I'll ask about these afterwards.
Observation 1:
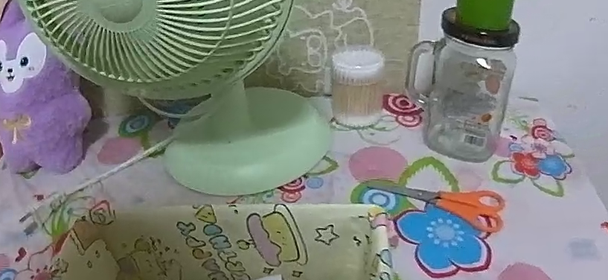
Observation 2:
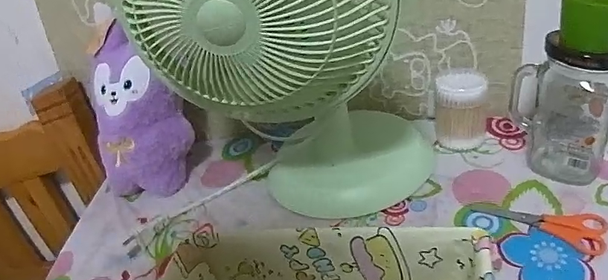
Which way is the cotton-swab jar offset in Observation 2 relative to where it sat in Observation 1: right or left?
Right

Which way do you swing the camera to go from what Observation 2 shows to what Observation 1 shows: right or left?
Right

